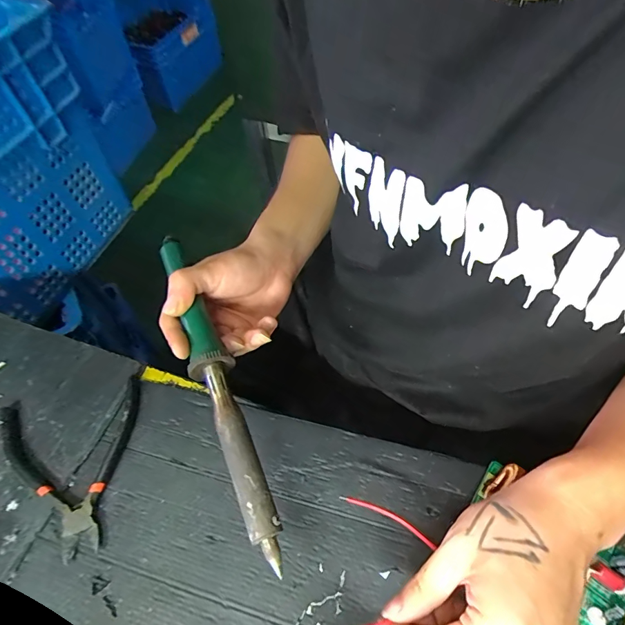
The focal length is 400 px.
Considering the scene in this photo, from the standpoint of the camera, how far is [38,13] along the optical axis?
482mm

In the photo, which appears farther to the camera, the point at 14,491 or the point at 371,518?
the point at 14,491

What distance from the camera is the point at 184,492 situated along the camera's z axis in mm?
333

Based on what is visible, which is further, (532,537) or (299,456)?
(299,456)

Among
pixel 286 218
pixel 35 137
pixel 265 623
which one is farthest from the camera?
pixel 35 137

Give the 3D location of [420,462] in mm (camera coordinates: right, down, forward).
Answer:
(92, 126, 326)

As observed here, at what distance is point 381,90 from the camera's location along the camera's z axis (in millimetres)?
234

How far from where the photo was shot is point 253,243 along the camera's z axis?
35.2cm

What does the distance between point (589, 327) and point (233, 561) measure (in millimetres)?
293

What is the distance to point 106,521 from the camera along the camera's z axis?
32.3 centimetres

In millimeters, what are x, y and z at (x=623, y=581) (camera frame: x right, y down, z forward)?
(211, 182, 256)

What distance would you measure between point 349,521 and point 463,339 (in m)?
0.169

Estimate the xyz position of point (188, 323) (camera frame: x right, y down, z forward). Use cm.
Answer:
(-9.5, 0.9, 30.7)

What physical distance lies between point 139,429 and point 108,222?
0.459 meters

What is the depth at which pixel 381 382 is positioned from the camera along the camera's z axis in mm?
408

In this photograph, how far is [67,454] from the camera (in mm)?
365

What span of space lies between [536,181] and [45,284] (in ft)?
2.237

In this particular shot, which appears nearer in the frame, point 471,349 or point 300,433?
point 471,349

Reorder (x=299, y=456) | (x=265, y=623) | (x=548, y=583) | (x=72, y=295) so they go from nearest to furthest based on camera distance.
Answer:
(x=548, y=583)
(x=265, y=623)
(x=299, y=456)
(x=72, y=295)

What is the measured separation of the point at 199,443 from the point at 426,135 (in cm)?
30.4

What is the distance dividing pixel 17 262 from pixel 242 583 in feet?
1.777

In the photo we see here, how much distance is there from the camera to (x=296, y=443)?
1.132 ft

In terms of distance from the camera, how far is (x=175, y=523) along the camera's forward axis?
320mm
